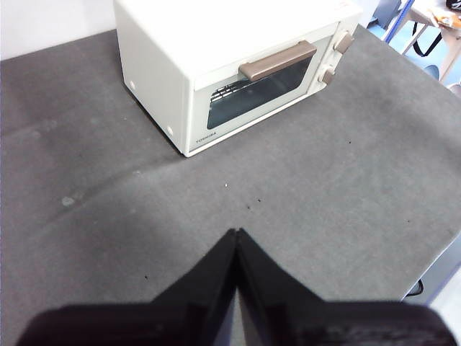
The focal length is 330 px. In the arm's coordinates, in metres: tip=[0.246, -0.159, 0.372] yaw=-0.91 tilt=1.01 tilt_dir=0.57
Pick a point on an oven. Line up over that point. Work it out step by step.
Oven: pixel (238, 65)
Spot straight below the gripper: below the image
Error right in the image ≈ 0.025 m
Error up in the image ≈ 0.342 m
Image right, in the arm's axes = (cos(yaw), sin(yaw)) = (cos(-0.91), sin(-0.91)) = (0.614, -0.790)
Image up, in the arm's axes = (-sin(yaw), cos(yaw)) = (0.790, 0.614)
Move = error right × image right + error up × image up = 0.025 × (0.614, -0.790) + 0.342 × (0.790, 0.614) = (0.286, 0.190) m
Goal = tip + move = (0.246, -0.159) + (0.286, 0.190) = (0.532, 0.031) m
Distance to move = √(0.286² + 0.190²) = 0.343 m
Lined up before the move (within 0.02 m)? 0.343 ≥ 0.02, so no
